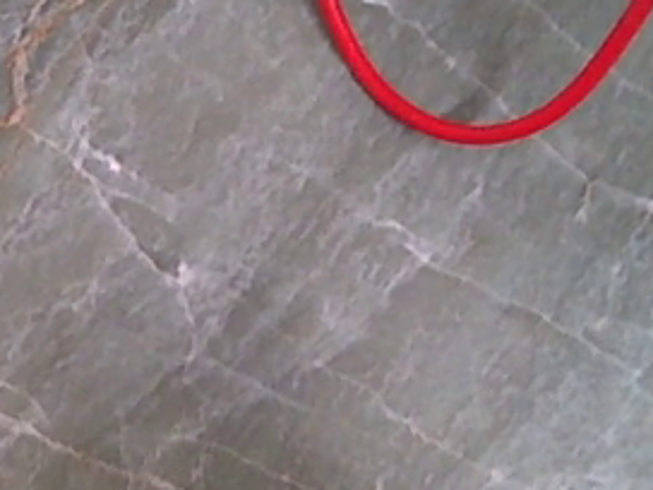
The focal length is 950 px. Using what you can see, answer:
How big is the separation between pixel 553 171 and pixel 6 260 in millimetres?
56

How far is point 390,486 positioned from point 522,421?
0.048ft

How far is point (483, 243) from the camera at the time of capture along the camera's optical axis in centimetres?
10.0

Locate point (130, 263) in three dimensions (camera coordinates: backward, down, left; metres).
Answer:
(-0.093, 0.002, 0.020)

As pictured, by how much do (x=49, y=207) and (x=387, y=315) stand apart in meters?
0.036

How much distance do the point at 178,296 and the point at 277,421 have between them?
16 millimetres

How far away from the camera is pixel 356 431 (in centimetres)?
9.5

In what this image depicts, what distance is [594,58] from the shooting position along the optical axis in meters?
0.104

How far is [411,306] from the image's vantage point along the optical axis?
0.098m

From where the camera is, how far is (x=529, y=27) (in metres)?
0.103

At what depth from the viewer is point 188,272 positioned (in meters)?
0.094

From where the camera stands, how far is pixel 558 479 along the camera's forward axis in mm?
98

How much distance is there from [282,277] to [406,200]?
0.049ft

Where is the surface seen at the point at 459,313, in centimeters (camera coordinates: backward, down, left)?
(-9.8, 0.7, -1.3)

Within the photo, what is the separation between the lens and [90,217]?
0.093 m

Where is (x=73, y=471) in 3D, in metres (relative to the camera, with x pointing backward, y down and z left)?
(-0.090, 0.022, 0.025)

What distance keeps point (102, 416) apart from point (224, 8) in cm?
4.3

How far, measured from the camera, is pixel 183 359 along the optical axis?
0.093 meters
